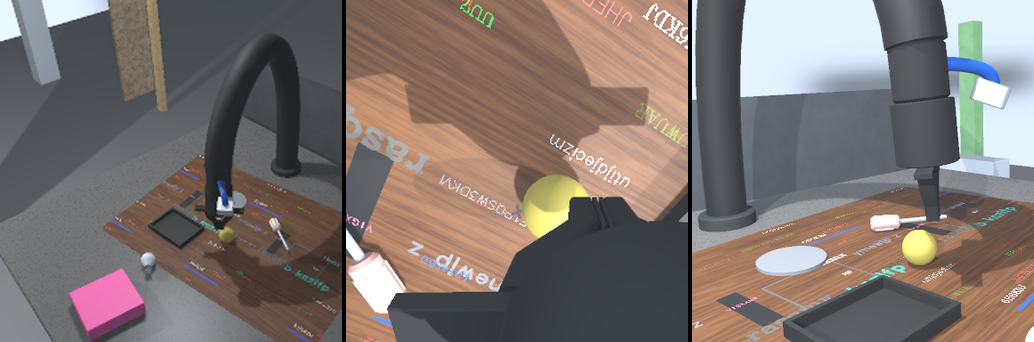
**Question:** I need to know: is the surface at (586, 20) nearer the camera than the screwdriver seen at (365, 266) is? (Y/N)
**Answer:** Y

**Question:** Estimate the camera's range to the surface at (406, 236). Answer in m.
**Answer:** 0.205 meters

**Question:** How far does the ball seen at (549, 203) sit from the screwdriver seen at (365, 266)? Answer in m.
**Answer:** 0.129 meters

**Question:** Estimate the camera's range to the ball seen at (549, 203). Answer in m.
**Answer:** 0.149 meters

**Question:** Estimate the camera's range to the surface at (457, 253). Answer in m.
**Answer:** 0.206 meters

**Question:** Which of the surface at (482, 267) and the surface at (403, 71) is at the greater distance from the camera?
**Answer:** The surface at (482, 267)

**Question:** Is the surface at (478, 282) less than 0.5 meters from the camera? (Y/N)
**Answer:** Y

